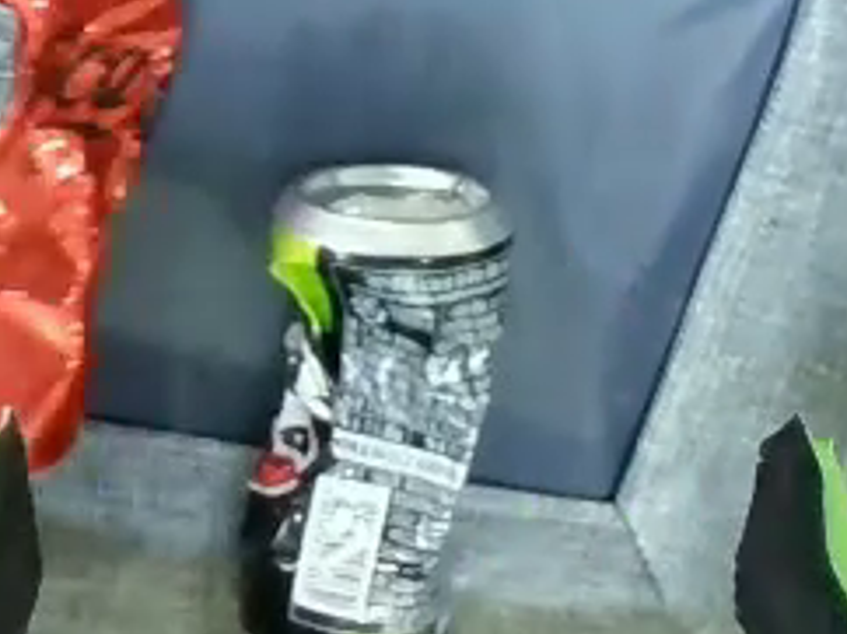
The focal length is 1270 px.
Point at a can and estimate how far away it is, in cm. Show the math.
Position in the image: (390, 253)
Edges: (280, 411), (478, 432)
Size in the image = sqrt((478 - 280)^2 + (432 - 411)^2) = 199 px
Real size: about 4.3 cm
Depth = focal length * real size / size in the image = 1270 * 4.3 / 199 = 27.4 cm
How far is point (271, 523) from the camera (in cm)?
27.7
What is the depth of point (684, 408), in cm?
31.4
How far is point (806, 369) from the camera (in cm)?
30.0
